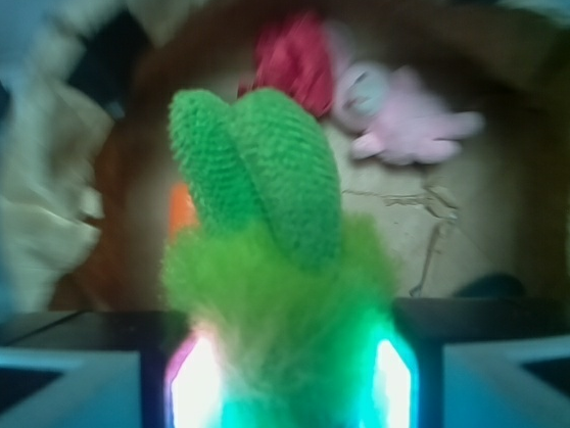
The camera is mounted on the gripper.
Find the distance between the pink plush bunny @ (405, 113) and the camera.
A) 5 cm
B) 20 cm
C) 40 cm
D) 10 cm

B

If I drew a straight line from the surface at (471, 230) to the surface at (392, 145), how long would it be?
A) 15 cm
B) 7 cm
C) 4 cm

B

Let me know the depth of the surface at (471, 230).
A) 2 cm
B) 10 cm
C) 21 cm
D) 4 cm

C

Camera-to-surface at (383, 73) range?
A) 45 cm
B) 30 cm
C) 19 cm

C

Is the surface at (392, 145) less than 40 cm out from the lens?
A) No
B) Yes

B

What's the z-distance of the surface at (165, 197) from the camera?
A) 5 cm
B) 21 cm
C) 44 cm
D) 10 cm

B

